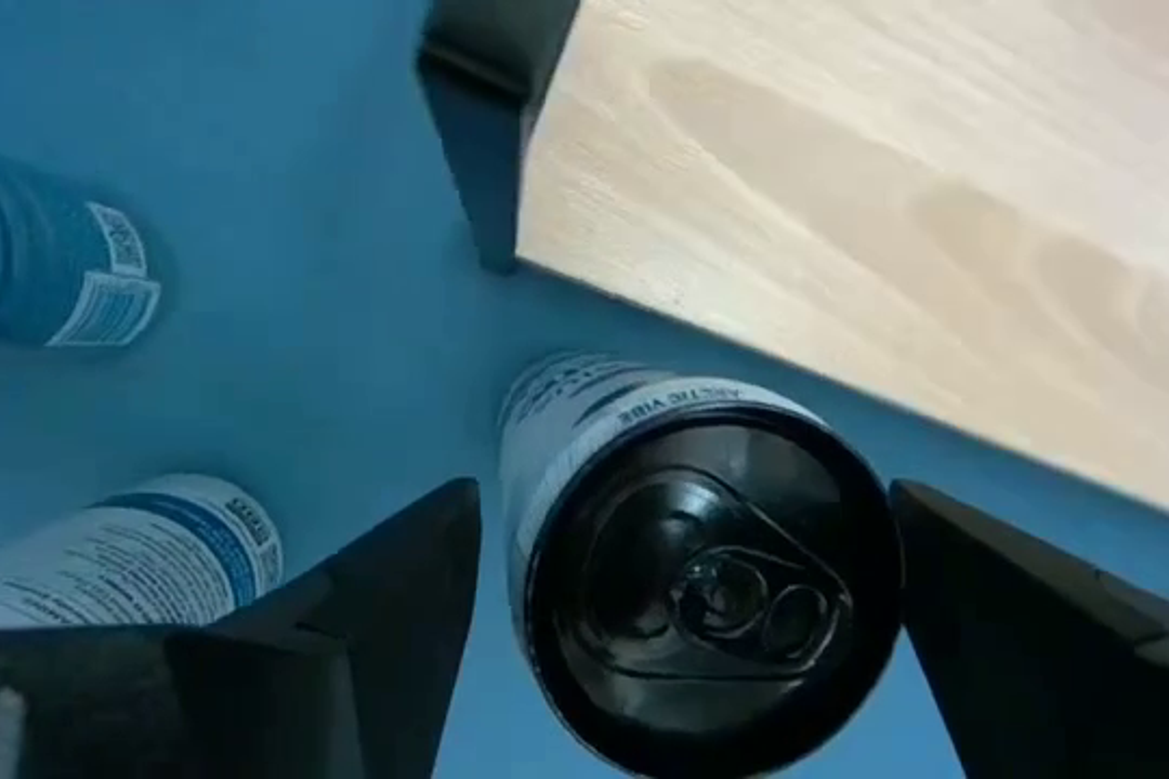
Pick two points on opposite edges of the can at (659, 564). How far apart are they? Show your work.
Physical size ≈ 5.4 cm
Edges: (509, 564), (901, 564)
Apparent size = 901 − 509 = 392 px
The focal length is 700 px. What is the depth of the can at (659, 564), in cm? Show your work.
Distance from the camera = focal length × physical size ÷ apparent size = 700 × 5.4 ÷ 392 = 9.6 cm
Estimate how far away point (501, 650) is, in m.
0.231
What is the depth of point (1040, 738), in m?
0.072
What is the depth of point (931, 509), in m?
0.093
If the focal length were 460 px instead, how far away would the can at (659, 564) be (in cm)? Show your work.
Distance from the camera = focal length × physical size ÷ apparent size = 460 × 5.4 ÷ 392 = 6.3 cm
